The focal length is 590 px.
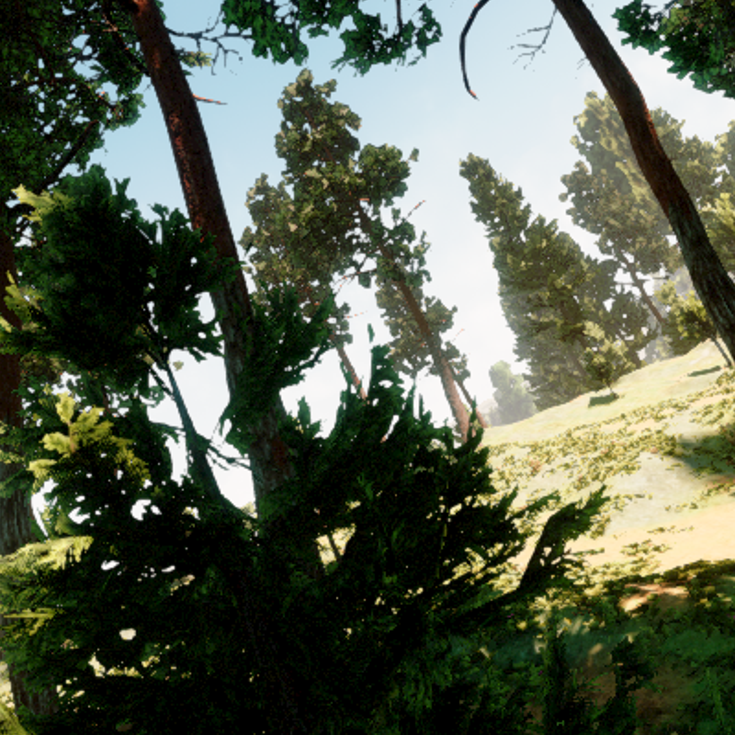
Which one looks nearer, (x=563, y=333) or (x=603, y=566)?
(x=603, y=566)

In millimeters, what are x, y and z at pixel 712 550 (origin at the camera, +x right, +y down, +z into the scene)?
(8242, 4268, 15598)

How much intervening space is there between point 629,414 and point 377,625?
36.8 metres

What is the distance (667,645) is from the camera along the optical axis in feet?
35.0

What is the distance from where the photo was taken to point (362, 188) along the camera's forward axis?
1498 inches

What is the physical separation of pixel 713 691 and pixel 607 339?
7346 cm

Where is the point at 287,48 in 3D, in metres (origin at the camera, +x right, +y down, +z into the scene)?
(-1.32, -5.24, 8.99)

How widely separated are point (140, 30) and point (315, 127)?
3607 cm

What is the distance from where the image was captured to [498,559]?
96.7 inches

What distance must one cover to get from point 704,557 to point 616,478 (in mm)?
7198

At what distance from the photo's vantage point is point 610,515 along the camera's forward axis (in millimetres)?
20529

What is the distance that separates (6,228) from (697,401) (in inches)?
1221

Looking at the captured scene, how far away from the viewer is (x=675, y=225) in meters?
9.89

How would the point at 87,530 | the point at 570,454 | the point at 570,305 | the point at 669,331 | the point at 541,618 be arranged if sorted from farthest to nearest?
the point at 669,331 → the point at 570,305 → the point at 570,454 → the point at 541,618 → the point at 87,530

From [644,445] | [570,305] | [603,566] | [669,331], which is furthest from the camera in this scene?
[669,331]

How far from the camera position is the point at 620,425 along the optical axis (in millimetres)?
30958

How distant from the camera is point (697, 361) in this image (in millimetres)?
46707

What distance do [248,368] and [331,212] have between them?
3749 cm

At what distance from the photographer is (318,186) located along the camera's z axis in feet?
132

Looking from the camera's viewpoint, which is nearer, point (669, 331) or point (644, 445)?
point (644, 445)

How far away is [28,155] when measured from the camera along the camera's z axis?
47.3 ft

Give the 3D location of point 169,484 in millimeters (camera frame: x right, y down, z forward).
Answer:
(-695, 394, 2063)

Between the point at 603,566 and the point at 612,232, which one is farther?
the point at 612,232
